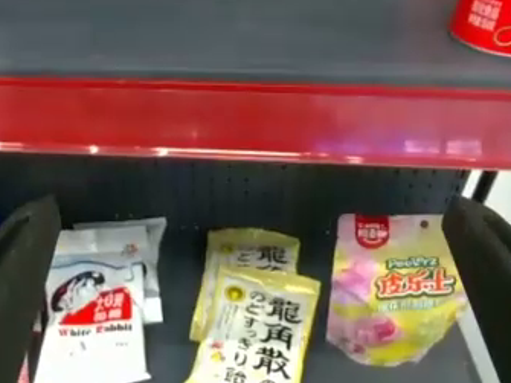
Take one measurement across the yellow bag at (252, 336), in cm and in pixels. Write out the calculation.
Actual span ≈ 12.0 cm
Endpoints: (209, 326), (305, 350)
Span in pixels = √((305 - 209)² + (350 - 326)²) = 99 px
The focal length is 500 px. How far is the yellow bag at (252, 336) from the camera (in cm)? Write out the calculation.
Distance = focal length · actual span / span in pixels = 500 · 12.0 / 99 = 60.6 cm
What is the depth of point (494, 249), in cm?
10.5
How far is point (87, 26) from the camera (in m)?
0.316
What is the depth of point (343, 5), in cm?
33.0
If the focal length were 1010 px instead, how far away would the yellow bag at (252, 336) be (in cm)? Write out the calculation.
Distance = focal length · actual span / span in pixels = 1010 · 12.0 / 99 = 122.4 cm
